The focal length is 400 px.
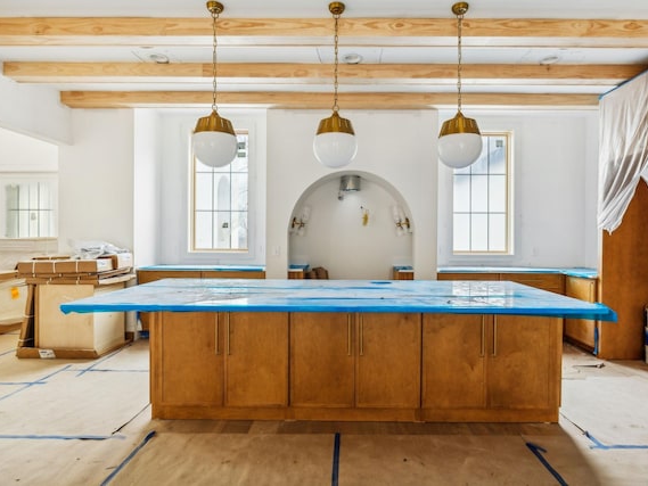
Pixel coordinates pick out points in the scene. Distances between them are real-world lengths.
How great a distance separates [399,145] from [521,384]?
331cm

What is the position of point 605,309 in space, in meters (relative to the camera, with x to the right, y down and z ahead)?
(1.64, 0.39, 2.27)

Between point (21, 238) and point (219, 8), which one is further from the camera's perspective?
point (21, 238)

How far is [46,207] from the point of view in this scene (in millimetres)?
6410

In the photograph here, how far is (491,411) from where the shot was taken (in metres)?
2.85

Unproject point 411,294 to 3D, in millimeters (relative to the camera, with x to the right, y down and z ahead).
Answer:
(630, 367, 2835)

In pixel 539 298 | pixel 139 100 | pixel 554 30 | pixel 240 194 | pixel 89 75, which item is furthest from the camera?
pixel 240 194

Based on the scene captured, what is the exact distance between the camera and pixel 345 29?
3.20 meters

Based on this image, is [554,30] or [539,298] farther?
[554,30]

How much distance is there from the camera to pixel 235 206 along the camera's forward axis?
5.99 m

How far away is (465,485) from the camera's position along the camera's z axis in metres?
2.16

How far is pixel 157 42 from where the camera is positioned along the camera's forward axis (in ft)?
11.3

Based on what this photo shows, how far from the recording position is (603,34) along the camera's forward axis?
10.3 feet

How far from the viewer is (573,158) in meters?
5.61

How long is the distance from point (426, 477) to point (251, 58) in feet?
12.9

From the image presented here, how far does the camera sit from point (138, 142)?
211 inches

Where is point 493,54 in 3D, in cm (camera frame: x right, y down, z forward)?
(167, -186, 386)

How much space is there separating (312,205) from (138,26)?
308cm

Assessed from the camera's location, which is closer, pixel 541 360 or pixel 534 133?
pixel 541 360

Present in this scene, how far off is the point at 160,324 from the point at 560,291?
15.6 feet

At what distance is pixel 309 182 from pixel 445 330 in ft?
9.74

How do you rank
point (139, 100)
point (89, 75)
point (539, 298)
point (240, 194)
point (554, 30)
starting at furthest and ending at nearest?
point (240, 194)
point (139, 100)
point (89, 75)
point (554, 30)
point (539, 298)

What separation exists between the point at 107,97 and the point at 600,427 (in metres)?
6.03
